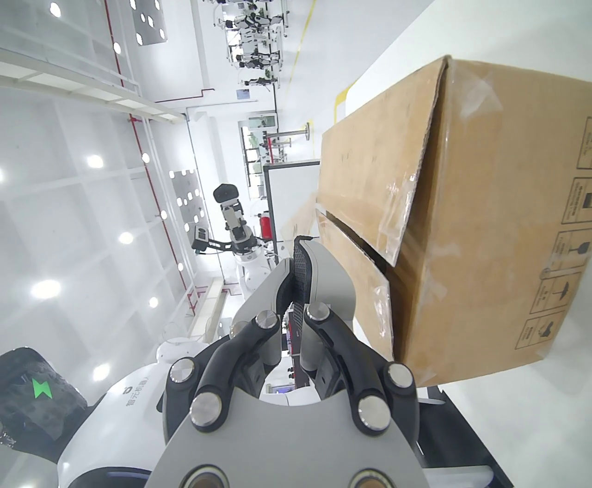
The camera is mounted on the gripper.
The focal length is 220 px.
Give me the depth of the spot at pixel [449, 148].
Options: 8.2 centimetres | 5.1 centimetres | 12.9 centimetres | 3.2 centimetres
Answer: 12.9 centimetres
What's the 3D distance the spot at pixel [316, 421] to the spot at pixel [85, 265]?
Options: 254.4 centimetres | 127.5 centimetres | 507.6 centimetres | 63.9 centimetres
Answer: 507.6 centimetres
Is the spot at pixel [506, 166] nearer than 10 centimetres to the camera or not?
Options: No | Yes
Answer: No
Relative to the camera, is the spot at pixel [316, 421] nearer than the spot at pixel [217, 123]?
Options: Yes | No
Answer: Yes
